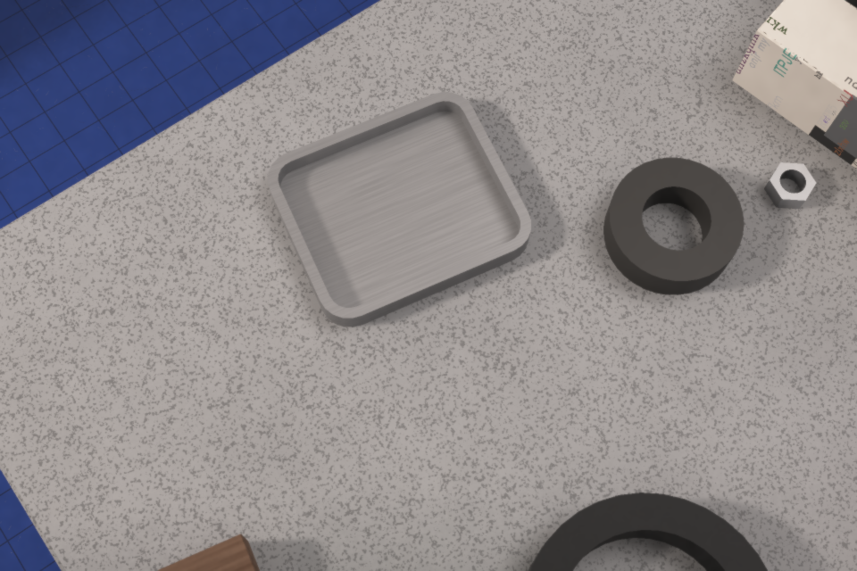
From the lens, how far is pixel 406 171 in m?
0.574

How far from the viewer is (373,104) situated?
59.0cm

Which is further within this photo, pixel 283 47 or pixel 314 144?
pixel 283 47

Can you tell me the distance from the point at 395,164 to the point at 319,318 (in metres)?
0.085

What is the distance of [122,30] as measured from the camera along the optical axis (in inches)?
61.03

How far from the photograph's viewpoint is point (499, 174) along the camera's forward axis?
0.563 metres

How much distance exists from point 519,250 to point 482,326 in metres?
0.039

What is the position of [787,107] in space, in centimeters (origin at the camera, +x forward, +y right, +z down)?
(58.0, 17.5, -8.7)

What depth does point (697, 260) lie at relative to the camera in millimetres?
542

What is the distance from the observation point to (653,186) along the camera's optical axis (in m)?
0.555

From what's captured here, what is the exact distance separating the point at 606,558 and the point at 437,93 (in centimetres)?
23.2

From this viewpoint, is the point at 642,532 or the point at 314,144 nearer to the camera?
the point at 642,532

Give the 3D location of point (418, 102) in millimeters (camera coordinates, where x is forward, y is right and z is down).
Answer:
(575, -5, -89)

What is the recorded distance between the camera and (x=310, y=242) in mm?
561

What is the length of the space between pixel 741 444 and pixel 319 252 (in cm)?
21.2

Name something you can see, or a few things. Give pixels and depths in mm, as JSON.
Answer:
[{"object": "tray", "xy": [398, 208], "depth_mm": 567}, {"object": "nut", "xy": [795, 176], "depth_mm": 573}]

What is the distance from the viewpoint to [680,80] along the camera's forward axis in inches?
23.46

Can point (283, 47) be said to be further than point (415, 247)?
Yes
